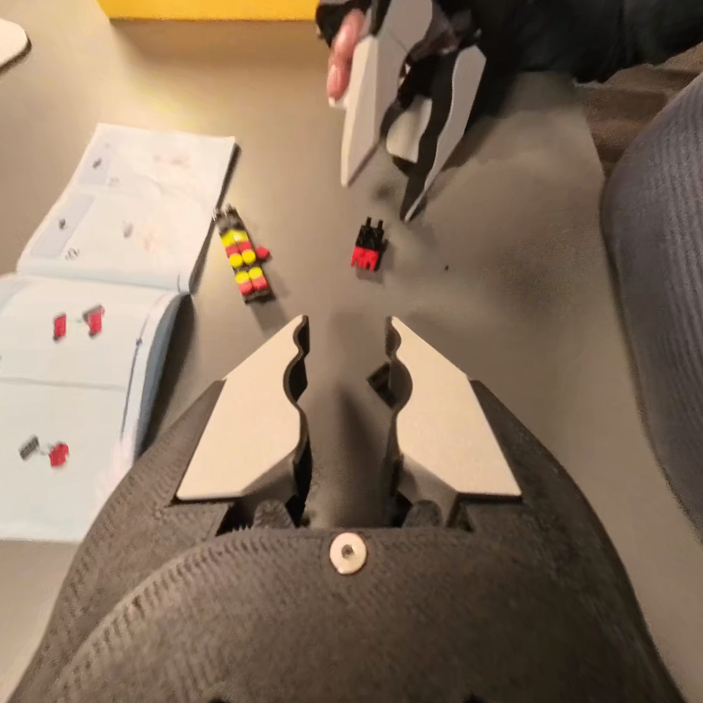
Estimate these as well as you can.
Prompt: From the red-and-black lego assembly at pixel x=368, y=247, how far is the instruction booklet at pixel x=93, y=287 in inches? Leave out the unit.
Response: 6

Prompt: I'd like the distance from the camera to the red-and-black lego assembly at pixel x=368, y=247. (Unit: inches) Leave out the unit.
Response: 8

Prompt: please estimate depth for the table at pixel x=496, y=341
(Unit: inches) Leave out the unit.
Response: 7

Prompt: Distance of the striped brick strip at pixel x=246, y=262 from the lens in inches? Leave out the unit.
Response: 7

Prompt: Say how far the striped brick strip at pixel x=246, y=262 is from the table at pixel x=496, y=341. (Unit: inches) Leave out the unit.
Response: 6

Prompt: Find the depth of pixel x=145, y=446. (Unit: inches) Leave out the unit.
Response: 6

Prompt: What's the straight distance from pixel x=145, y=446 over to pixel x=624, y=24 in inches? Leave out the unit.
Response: 19

